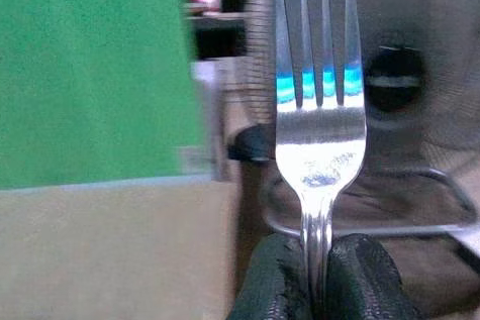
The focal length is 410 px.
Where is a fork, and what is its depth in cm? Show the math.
Location: (320, 131)
Endpoints: (277, 164), (361, 163)
Size in the image = sqrt((361 - 277)^2 + (164 - 163)^2) = 84 px
True size: about 2.2 cm
Distance from the camera = focal length * true size / size in the image = 410 * 2.2 / 84 = 10.7 cm
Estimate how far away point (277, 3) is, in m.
0.11
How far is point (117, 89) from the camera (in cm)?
33.5
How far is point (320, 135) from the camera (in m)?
0.11
